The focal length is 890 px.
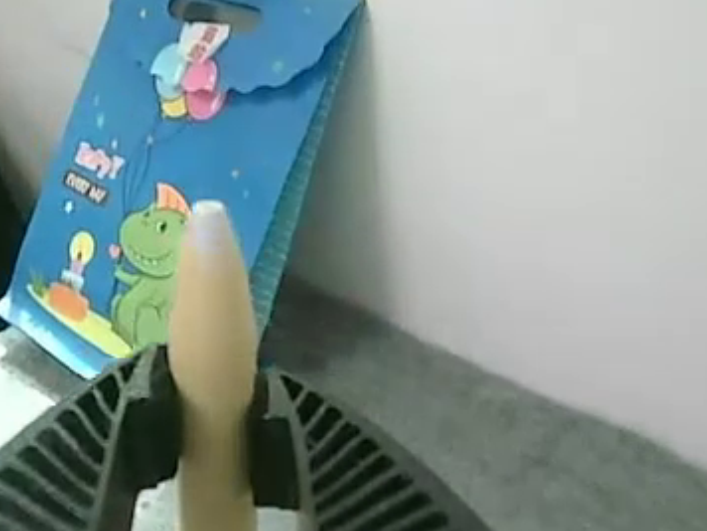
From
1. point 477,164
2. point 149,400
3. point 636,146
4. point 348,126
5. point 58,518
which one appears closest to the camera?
point 58,518

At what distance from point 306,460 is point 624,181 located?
13.98 inches

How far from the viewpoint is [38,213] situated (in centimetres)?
59.1

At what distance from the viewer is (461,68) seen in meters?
0.461

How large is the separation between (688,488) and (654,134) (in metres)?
0.176

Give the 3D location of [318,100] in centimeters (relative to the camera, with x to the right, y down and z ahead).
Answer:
(-1.9, -9.0, 48.6)

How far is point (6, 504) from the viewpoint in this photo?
0.095 m

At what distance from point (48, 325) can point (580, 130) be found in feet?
1.149

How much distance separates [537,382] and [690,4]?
0.232 m

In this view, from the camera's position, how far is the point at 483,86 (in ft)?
1.501

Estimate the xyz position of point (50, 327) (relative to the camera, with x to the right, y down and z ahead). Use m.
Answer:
(-0.196, 0.040, 0.569)

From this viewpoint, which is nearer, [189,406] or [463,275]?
[189,406]

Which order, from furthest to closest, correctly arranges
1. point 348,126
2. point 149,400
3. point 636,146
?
1. point 348,126
2. point 636,146
3. point 149,400

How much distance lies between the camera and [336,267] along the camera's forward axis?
604 mm

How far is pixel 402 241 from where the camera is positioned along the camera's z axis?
549 millimetres

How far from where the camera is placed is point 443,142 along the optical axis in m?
0.492

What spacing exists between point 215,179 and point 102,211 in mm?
93

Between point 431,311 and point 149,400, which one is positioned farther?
point 431,311

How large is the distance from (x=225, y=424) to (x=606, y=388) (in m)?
0.404

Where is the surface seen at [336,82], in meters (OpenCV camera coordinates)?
(-0.009, -0.101, 0.491)

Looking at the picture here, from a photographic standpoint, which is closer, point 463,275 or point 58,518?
point 58,518

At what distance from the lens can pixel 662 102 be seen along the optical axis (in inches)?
15.79

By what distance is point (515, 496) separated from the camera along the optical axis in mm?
462
